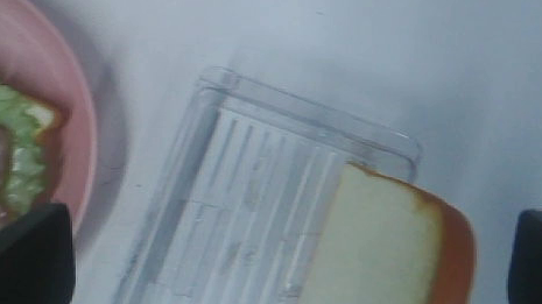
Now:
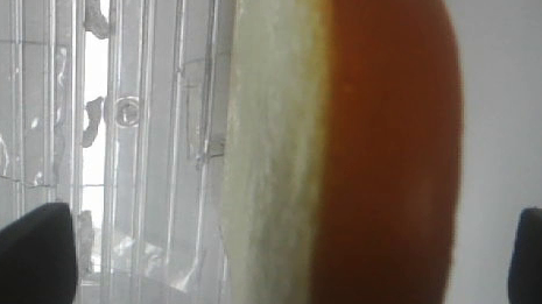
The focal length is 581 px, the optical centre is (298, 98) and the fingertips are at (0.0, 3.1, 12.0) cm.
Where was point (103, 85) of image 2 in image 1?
[243, 237]
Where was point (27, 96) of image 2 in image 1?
[197, 236]
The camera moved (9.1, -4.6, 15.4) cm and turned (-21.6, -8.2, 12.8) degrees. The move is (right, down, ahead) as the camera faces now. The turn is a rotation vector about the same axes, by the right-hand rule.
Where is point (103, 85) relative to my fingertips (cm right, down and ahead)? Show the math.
Match in image 1: (243, 237)
Lens distortion: small
Without the rotation = (243, 237) rotated by (21.6, 8.2, -12.8) degrees = (334, 15)
Disparity in x = 334 − 103 = 231 px
Pixels from centre = 334 − 298 = 36 px
Depth = (focal length × move right − pixels from centre × move ahead) / disparity = (581 × 9.1 − 36 × 15.4) / 231 = (5287.1 − 554.4) / 231 = 4732.7 / 231 = 20.5 cm
Right of the camera = (x − centre x) × depth / focal length = (103 − 298) × 20.5 / 581 = -6.9 cm
Down from the camera = (y − centre y) × depth / focal length = (85 − 98) × 20.5 / 581 = -0.5 cm
From the fingertips = (right, down, depth) − fingertips = (-6.9, -0.5, 20.5) − (0.0, 3.1, 12.0) = (-6.9, -3.6, 8.5) cm
Is that point where the fingertips would close? no
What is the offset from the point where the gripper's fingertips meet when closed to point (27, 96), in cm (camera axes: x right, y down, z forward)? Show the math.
Match in image 1: (197, 236)
Lens distortion: small
Without the rotation = (197, 236) rotated by (21.6, 8.2, -12.8) degrees = (290, 24)
Disparity in x = 290 − 27 = 263 px
Pixels from centre = 290 − 298 = -8 px
Depth = (focal length × move right − pixels from centre × move ahead) / disparity = (581 × 9.1 − (-8) × 15.4) / 263 = (5287.1 − (-123.2)) / 263 = 5410.3 / 263 = 20.6 cm
Right of the camera = (x − centre x) × depth / focal length = (27 − 298) × 20.6 / 581 = -9.6 cm
Down from the camera = (y − centre y) × depth / focal length = (96 − 98) × 20.6 / 581 = -0.1 cm
From the fingertips = (right, down, depth) − fingertips = (-9.6, -0.1, 20.6) − (0.0, 3.1, 12.0) = (-9.6, -3.2, 8.6) cm
Is that point where the fingertips would close? no
